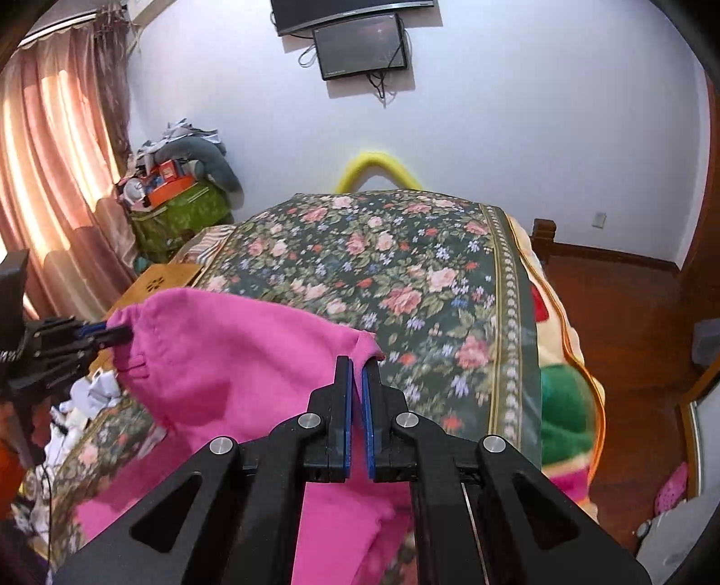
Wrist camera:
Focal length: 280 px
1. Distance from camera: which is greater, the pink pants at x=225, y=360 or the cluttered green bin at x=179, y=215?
cluttered green bin
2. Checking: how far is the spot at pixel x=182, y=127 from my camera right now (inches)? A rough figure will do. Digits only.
48
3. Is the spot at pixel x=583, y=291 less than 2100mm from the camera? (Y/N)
Y
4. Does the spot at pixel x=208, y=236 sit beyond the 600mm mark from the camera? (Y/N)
Y
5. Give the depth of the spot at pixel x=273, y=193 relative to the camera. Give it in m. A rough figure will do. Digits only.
1.58
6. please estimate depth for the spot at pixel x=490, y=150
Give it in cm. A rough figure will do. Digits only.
111
